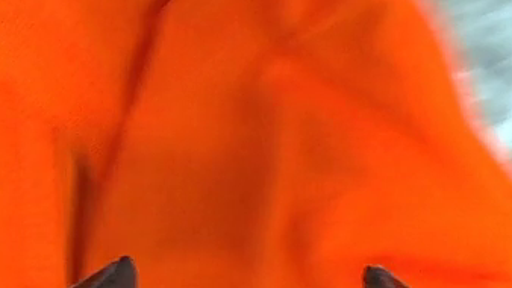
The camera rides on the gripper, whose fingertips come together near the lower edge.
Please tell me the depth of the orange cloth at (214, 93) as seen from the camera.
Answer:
~195 millimeters.
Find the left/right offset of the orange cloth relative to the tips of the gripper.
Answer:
14 millimeters to the left.
